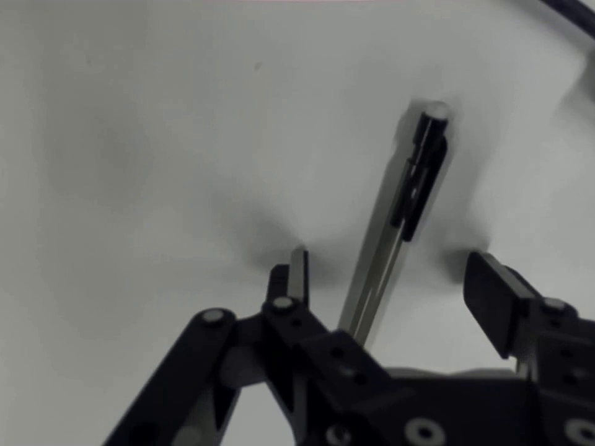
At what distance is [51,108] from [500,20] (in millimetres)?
137

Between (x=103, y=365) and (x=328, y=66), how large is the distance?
15.9cm

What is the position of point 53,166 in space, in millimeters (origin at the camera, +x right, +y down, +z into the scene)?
(-81, -19, 144)

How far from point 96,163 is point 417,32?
109 millimetres

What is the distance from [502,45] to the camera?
0.123 metres

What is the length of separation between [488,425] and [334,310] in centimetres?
9.9

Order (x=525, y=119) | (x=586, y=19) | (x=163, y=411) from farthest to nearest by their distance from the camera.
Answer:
(x=525, y=119) → (x=586, y=19) → (x=163, y=411)

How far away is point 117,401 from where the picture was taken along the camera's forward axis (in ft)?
0.664

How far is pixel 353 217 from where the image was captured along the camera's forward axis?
0.152m

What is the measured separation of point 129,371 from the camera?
7.57 inches

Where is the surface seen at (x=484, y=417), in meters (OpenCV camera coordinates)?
(0.035, 0.036, 0.079)

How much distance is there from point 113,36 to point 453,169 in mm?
113

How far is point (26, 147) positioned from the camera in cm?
14.0

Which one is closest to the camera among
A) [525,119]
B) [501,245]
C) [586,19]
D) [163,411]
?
[163,411]

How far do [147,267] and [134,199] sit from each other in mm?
29

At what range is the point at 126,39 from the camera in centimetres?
12.4

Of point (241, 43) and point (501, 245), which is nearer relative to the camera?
point (241, 43)

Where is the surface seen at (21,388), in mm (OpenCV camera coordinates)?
(-127, 76, 198)

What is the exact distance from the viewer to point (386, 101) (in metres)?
0.131

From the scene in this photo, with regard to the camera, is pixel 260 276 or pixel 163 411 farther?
pixel 260 276

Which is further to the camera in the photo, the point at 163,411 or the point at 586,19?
the point at 586,19

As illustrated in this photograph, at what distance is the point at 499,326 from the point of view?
0.438ft

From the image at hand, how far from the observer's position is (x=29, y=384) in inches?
7.75
